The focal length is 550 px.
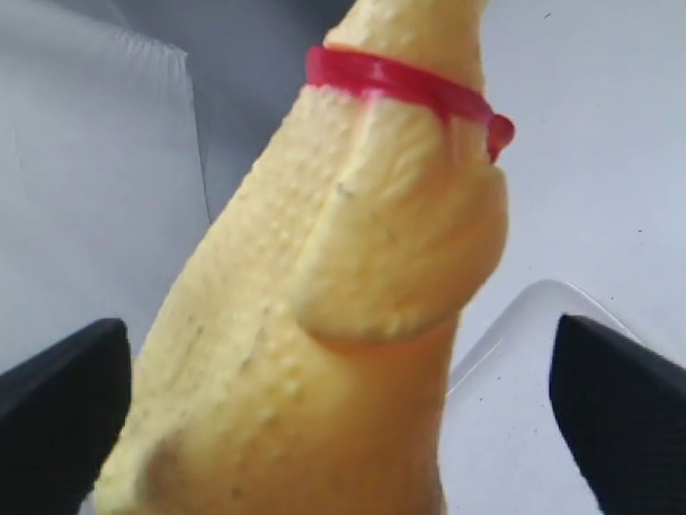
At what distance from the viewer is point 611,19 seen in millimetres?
405

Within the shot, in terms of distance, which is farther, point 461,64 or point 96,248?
point 96,248

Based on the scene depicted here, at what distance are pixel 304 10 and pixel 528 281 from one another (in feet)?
2.039

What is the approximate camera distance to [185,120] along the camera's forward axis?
779 millimetres

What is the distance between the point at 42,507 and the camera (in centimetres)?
9.0

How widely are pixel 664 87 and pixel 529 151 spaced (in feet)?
0.344

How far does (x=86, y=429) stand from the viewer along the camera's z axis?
10.3 cm

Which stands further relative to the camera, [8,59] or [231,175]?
[231,175]

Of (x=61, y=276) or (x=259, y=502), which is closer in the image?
(x=259, y=502)

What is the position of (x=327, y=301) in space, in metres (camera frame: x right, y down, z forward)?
(-0.003, 0.008, 0.100)

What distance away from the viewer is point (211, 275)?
0.116 metres

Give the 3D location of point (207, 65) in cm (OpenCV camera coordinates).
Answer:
(-19.4, -27.5, 78.4)

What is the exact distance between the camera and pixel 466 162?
0.346 ft

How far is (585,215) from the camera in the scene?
0.386 meters

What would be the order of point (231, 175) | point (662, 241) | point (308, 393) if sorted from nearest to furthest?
point (308, 393)
point (662, 241)
point (231, 175)

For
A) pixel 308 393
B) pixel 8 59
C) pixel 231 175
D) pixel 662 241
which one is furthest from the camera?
pixel 231 175

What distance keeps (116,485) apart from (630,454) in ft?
0.312

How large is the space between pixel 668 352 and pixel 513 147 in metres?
0.205

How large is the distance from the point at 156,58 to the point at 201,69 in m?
0.063

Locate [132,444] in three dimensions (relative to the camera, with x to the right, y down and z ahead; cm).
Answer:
(-4.2, 3.7, 11.3)

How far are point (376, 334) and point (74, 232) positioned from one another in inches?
27.94

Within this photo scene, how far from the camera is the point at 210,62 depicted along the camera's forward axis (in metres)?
0.785

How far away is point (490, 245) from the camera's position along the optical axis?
0.350 ft
